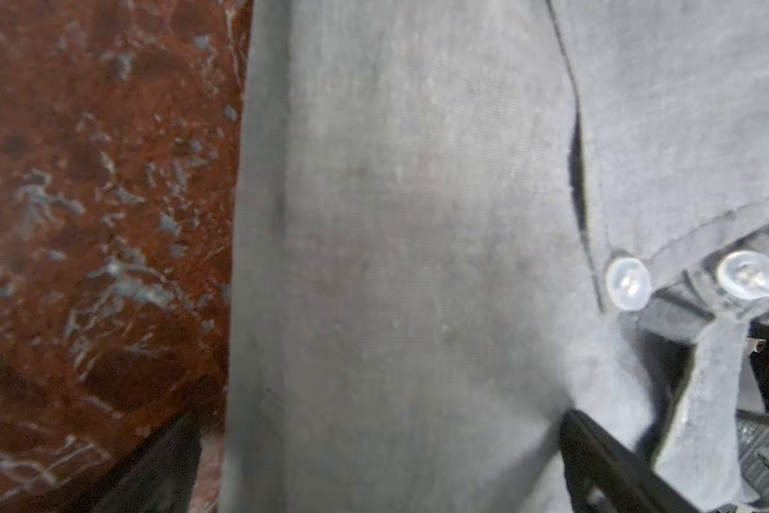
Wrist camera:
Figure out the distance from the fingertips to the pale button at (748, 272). 0.102 m
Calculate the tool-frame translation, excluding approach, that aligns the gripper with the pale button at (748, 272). right 0.094 m; up 0.035 m
